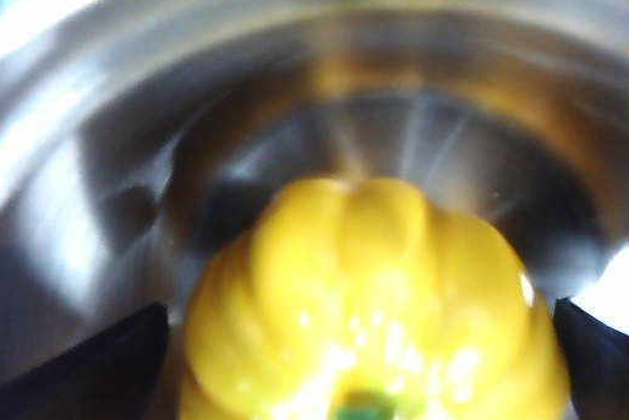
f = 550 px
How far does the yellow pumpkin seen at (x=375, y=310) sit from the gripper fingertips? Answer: That's about 0.035m.
